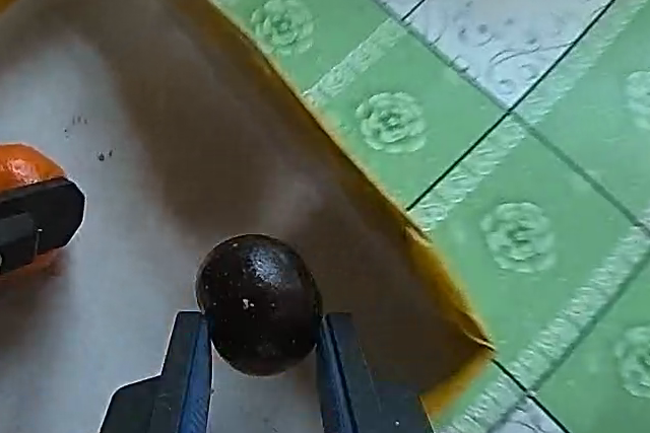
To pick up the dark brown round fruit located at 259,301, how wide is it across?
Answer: about 0.9 inches
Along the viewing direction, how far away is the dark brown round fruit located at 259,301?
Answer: about 4.6 inches
